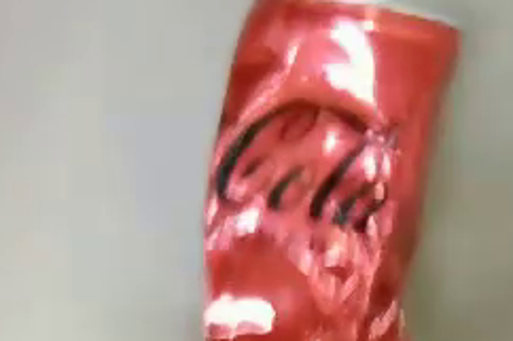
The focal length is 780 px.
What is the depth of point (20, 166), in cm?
21.4
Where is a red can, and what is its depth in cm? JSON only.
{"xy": [342, 75], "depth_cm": 15.9}
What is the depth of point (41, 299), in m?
0.222
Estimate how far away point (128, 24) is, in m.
0.203
